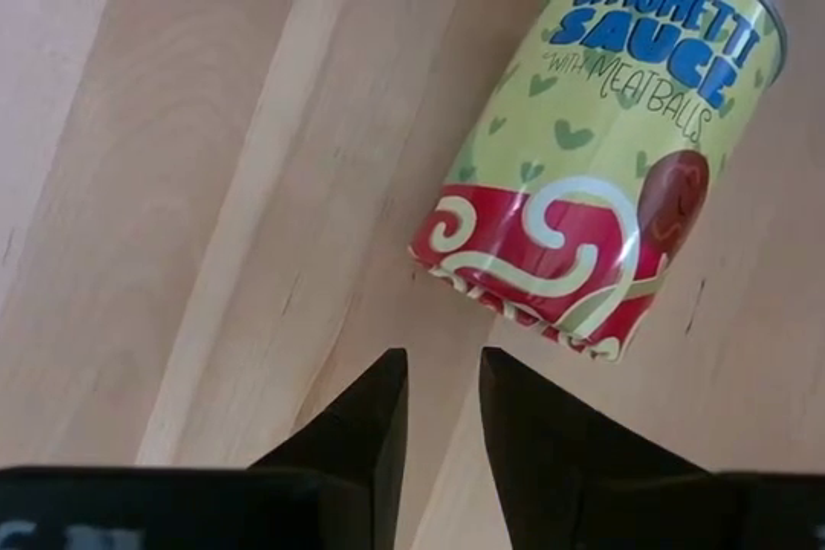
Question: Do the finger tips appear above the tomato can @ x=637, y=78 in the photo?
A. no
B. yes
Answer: A. no

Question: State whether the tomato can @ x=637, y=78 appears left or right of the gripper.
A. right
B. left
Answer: A. right

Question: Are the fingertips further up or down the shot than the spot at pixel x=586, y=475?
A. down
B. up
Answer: B. up

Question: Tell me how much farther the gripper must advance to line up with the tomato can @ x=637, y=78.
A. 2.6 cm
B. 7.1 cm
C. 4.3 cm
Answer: A. 2.6 cm

